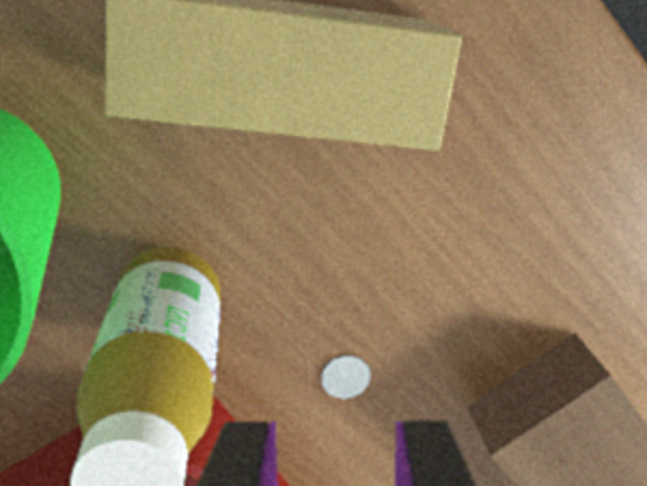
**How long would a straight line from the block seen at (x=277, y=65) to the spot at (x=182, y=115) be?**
Approx. 3.4 centimeters

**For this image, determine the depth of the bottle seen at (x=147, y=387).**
Approx. 21.3 centimeters

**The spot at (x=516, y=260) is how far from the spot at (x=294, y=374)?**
Approx. 11.3 centimeters

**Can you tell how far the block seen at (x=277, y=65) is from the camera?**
Approx. 22.5 centimeters

